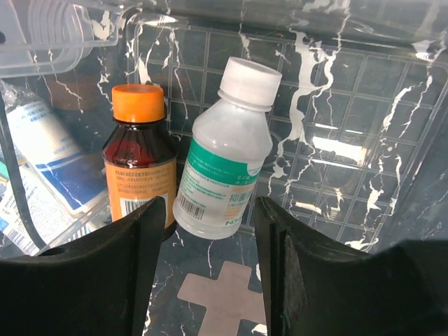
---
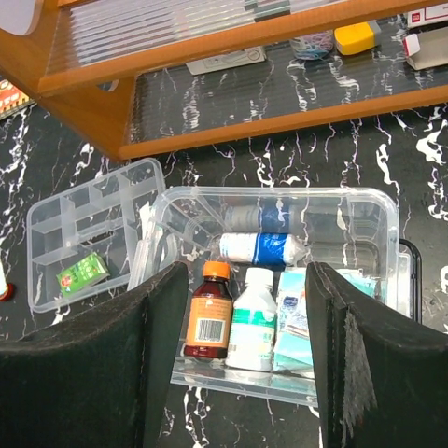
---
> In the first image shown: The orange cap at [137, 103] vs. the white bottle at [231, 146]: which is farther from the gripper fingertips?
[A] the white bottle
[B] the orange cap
[B]
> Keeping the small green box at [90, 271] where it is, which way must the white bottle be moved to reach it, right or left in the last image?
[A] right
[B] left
[B]
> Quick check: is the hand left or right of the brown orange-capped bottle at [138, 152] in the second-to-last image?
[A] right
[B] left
[A]
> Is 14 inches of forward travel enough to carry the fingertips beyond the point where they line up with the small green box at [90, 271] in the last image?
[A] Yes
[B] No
[A]
